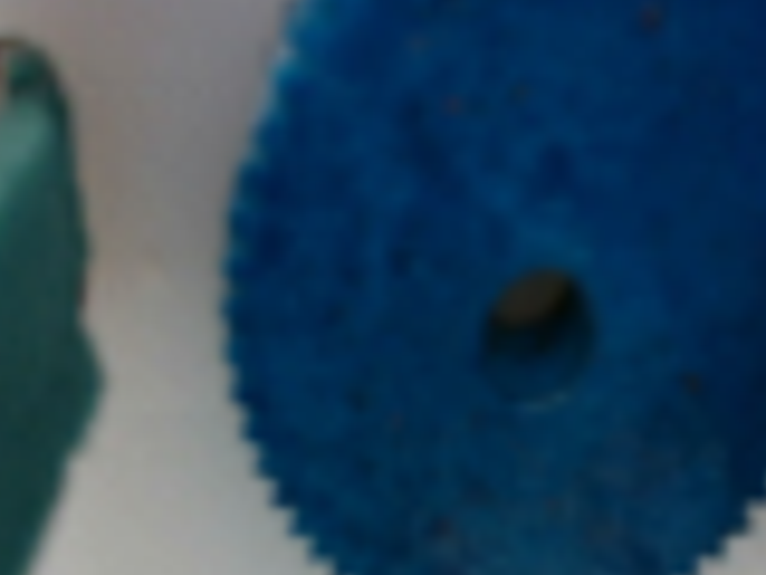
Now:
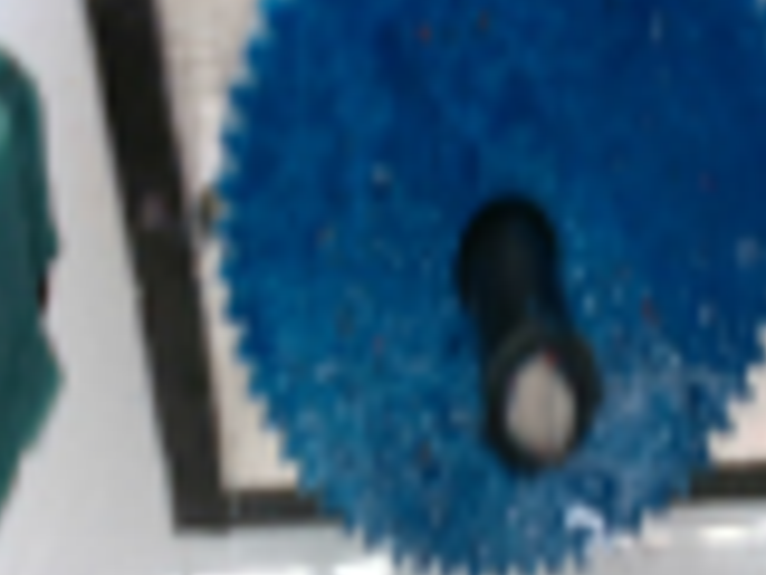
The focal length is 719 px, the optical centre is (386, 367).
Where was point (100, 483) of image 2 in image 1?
out of view
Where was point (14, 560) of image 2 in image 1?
out of view
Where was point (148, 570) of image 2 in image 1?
out of view
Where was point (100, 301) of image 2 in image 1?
out of view
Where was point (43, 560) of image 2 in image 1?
out of view
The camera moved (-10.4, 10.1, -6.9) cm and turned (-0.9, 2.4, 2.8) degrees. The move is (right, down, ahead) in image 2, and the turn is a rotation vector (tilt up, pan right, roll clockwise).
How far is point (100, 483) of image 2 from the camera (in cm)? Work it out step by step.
In image 1: out of view, so can't triangulate
Depth ≈ 39.7 cm
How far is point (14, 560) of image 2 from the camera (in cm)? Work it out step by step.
In image 1: out of view, so can't triangulate
Depth ≈ 42.7 cm
